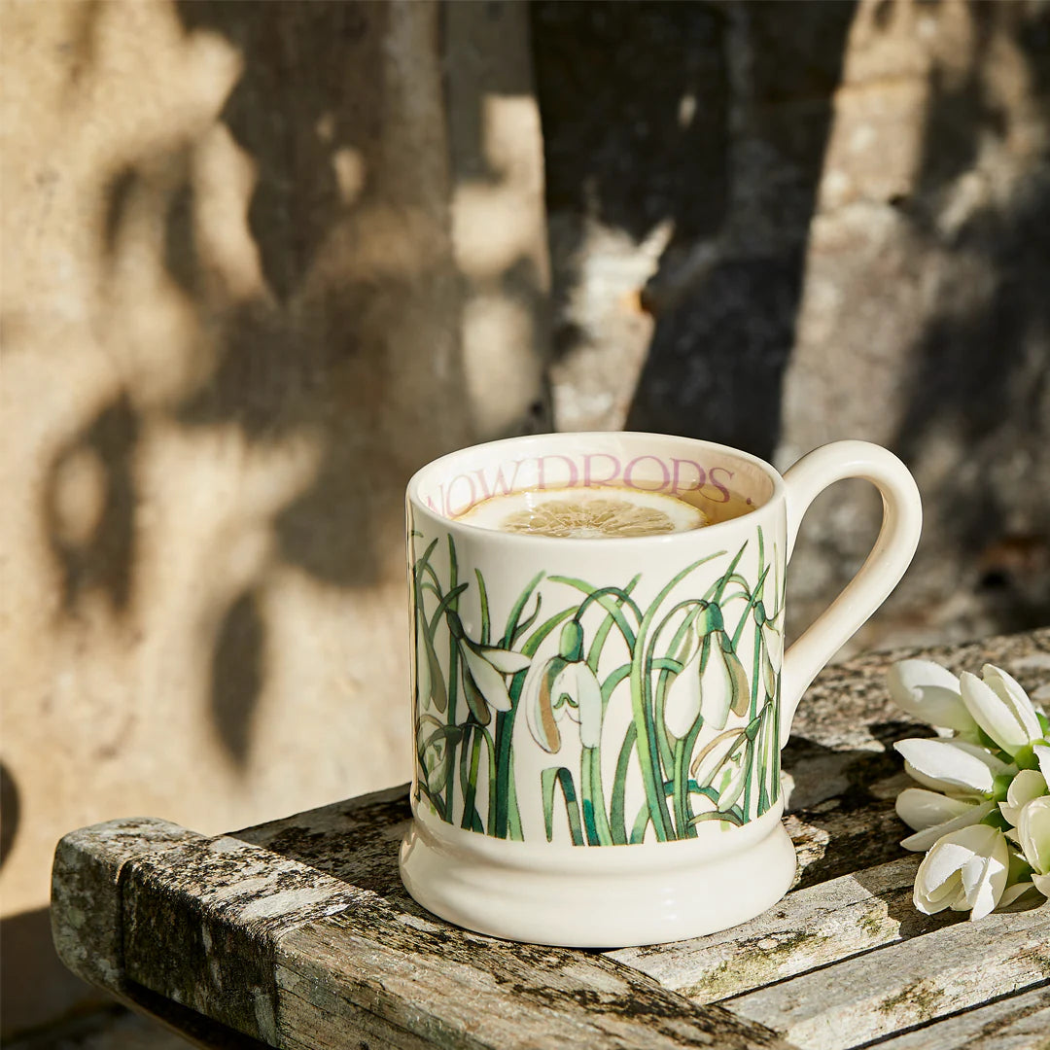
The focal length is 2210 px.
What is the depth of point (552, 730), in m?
0.48
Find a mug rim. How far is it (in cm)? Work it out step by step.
Position in the image: (604, 541)
Edges: (405, 487), (784, 487)
Size in the image = 784 − 405 = 379 px
Physical size ≈ 8.5 cm
Distance from the camera = focal length × physical size ÷ size in the image = 2210 × 8.5 ÷ 379 = 49.6 cm
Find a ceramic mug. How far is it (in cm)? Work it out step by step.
Position in the image: (618, 689)
Edges: (501, 936), (732, 449)
Size in the image = √((732 − 501)² + (936 − 449)²) = 539 px
Physical size ≈ 11.8 cm
Distance from the camera = focal length × physical size ÷ size in the image = 2210 × 11.8 ÷ 539 = 48.4 cm
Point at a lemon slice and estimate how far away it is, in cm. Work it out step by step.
Position in the image: (585, 512)
Edges: (463, 514), (705, 514)
Size in the image = 705 − 463 = 242 px
Physical size ≈ 5.6 cm
Distance from the camera = focal length × physical size ÷ size in the image = 2210 × 5.6 ÷ 242 = 51.1 cm
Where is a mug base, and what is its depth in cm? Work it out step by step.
Position in the image: (599, 884)
Edges: (406, 888), (790, 881)
Size in the image = √((790 − 406)² + (888 − 881)²) = 384 px
Physical size ≈ 8.5 cm
Distance from the camera = focal length × physical size ÷ size in the image = 2210 × 8.5 ÷ 384 = 48.9 cm
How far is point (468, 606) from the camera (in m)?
0.48
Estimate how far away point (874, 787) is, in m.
0.57
